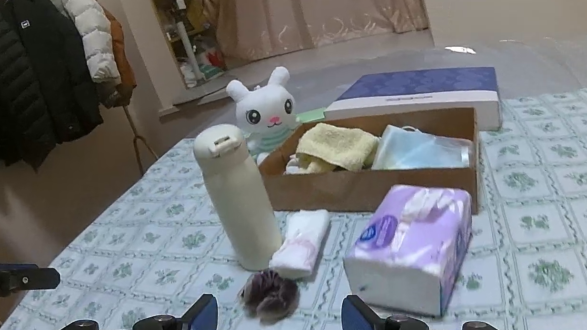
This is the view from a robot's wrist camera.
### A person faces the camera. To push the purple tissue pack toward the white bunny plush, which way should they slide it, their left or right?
Right.

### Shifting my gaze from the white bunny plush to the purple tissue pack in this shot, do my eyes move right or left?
Right.

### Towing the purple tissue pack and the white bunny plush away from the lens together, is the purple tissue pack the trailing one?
Yes.

